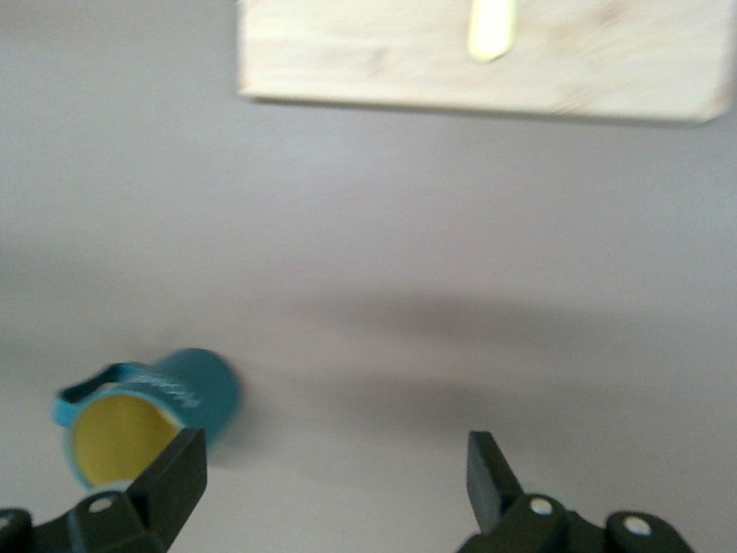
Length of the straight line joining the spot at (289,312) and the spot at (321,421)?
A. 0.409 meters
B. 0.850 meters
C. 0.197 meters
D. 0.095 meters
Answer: D. 0.095 meters
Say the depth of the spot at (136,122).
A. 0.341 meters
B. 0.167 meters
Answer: A. 0.341 meters
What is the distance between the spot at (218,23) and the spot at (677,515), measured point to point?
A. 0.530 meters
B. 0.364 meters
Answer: A. 0.530 meters
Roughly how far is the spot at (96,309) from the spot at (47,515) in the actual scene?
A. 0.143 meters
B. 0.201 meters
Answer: B. 0.201 meters
